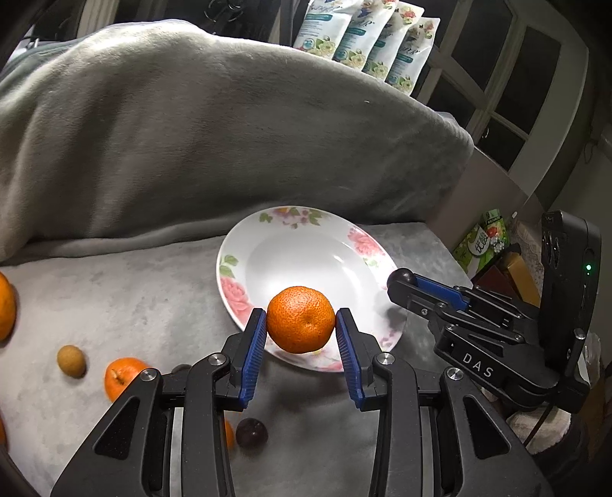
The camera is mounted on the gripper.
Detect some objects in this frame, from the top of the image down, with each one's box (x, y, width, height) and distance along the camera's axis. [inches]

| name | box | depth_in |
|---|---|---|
| white floral plate | [216, 206, 188, 166] | 9.1 |
| green snack bag | [482, 209, 27, 44] | 20.9 |
| green snack bag | [452, 224, 43, 55] | 23.1 |
| dark purple grape | [235, 418, 33, 31] | 4.4 |

